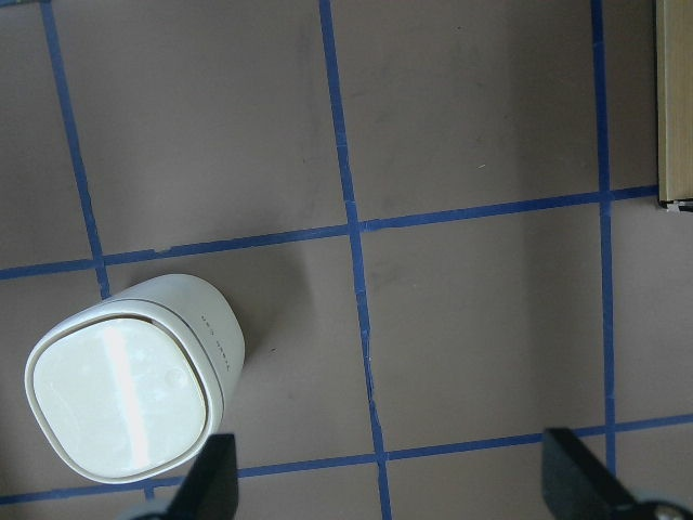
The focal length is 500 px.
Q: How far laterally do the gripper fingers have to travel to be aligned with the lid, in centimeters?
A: Left: 17.5 centimeters.
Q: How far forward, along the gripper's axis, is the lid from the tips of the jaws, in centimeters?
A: About 19.2 centimeters.
